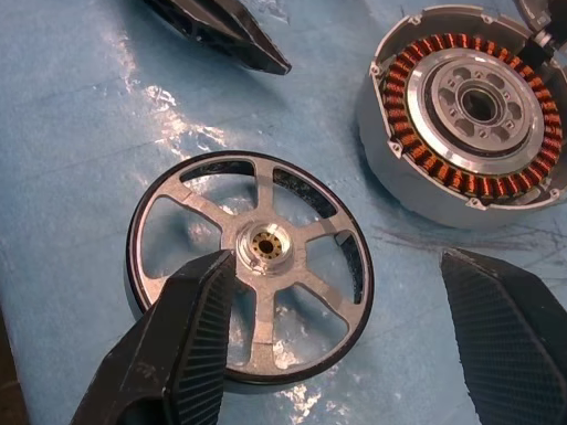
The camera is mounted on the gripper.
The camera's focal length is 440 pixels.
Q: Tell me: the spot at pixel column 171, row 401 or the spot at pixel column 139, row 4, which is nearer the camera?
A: the spot at pixel column 171, row 401
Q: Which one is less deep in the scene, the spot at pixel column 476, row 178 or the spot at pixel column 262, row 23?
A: the spot at pixel column 476, row 178
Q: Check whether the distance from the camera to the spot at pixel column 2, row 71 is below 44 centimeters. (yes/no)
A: yes
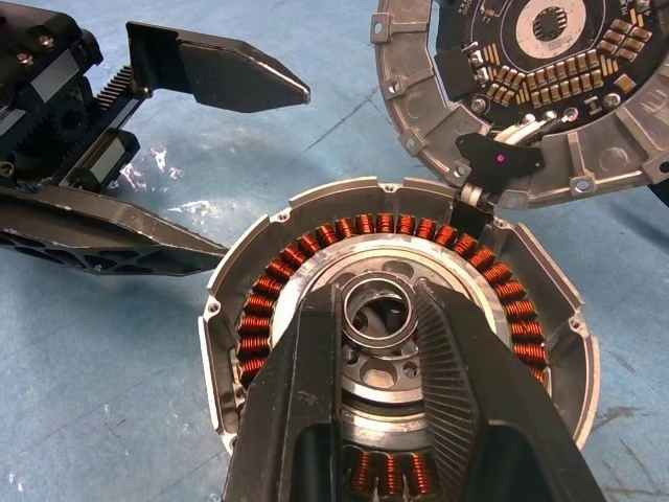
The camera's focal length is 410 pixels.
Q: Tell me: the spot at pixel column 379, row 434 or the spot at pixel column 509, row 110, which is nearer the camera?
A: the spot at pixel column 379, row 434
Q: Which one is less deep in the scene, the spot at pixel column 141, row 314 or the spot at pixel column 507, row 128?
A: the spot at pixel column 507, row 128
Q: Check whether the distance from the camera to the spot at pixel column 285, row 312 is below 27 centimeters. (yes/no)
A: yes
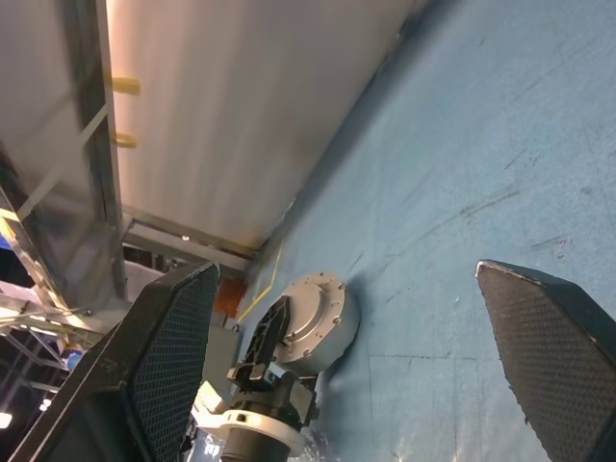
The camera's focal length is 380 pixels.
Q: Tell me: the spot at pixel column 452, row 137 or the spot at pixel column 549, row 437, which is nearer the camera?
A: the spot at pixel column 549, row 437
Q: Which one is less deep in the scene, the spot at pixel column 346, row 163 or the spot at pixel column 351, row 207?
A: the spot at pixel column 351, row 207
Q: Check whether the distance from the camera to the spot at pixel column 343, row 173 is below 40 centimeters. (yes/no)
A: no
